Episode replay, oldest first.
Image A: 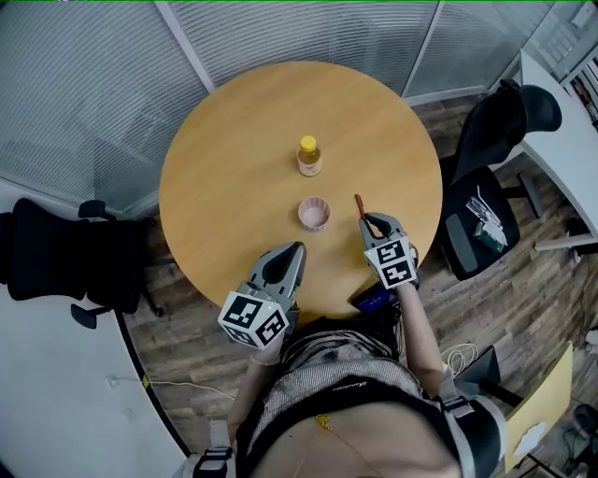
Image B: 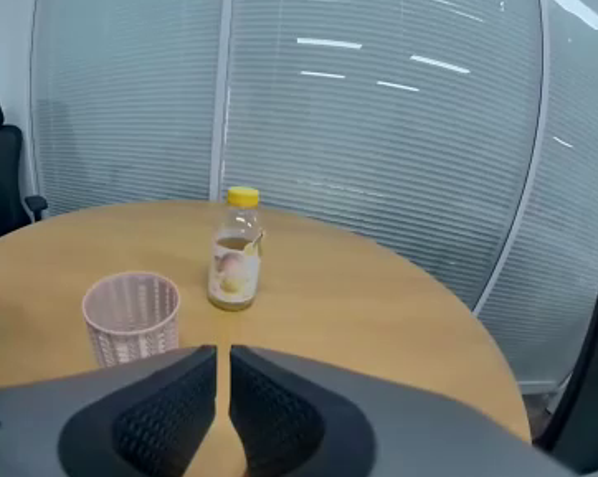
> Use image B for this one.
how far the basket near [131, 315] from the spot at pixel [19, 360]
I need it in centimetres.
14.9 cm.
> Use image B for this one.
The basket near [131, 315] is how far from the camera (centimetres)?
21.7 cm.
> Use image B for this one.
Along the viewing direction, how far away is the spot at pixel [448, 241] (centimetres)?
89.9 cm.
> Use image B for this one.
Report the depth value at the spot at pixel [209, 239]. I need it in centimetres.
54.0 cm.
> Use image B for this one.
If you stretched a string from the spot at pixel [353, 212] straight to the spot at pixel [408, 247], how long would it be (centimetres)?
24.4 cm.
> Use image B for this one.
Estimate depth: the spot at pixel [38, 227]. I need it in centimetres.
38.6 cm.
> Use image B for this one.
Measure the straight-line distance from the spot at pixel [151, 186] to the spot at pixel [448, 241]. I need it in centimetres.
115.4 cm.
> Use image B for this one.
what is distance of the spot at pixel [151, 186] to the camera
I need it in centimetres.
87.0 cm.
